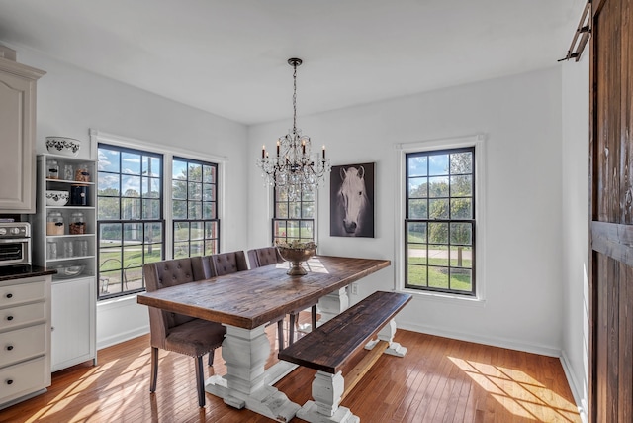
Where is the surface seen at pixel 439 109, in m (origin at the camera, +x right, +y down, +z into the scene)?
(1.44, -1.19, 3.90)

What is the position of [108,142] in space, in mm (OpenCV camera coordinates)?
(-2244, -746, 3600)

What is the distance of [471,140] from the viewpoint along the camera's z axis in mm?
3717

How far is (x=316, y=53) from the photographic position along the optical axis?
3.01 meters

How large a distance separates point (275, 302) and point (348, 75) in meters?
2.46

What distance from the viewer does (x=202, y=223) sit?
4.75m

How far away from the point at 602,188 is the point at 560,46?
2297mm

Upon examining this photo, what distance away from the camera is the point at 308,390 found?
268cm

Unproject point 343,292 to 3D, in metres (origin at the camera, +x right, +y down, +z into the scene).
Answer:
(0.29, 0.88, 3.62)

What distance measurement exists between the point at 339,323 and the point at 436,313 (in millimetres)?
1806

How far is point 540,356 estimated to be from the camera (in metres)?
3.31

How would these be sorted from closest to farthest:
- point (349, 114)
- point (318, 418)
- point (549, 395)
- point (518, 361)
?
1. point (318, 418)
2. point (549, 395)
3. point (518, 361)
4. point (349, 114)

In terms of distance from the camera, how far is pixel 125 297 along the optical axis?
3.73m

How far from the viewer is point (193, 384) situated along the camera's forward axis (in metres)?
2.74

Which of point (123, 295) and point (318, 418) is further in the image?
point (123, 295)

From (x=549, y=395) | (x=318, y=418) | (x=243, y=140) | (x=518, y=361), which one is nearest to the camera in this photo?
(x=318, y=418)

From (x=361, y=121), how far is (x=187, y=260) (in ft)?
9.11

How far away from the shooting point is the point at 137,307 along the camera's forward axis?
12.6 feet

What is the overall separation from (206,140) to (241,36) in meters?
2.29

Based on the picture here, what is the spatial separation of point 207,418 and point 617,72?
2843 millimetres

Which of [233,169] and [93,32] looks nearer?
[93,32]

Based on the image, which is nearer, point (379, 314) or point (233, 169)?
point (379, 314)

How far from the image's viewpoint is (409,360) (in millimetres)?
3232
